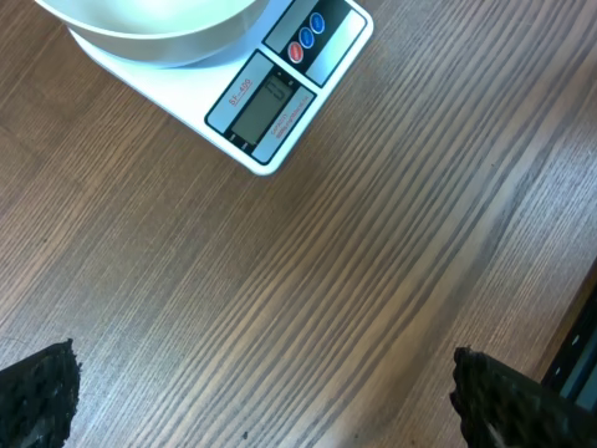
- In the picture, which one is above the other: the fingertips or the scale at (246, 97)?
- The scale at (246, 97) appears above the fingertips in the picture.
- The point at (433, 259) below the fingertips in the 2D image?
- No.
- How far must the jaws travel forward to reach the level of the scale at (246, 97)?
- Close to 22.7 cm.
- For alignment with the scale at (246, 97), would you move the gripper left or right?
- Confirmed: left.
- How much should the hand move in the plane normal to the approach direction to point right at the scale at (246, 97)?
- Go 1.9 cm to the left and 2.7 cm up.
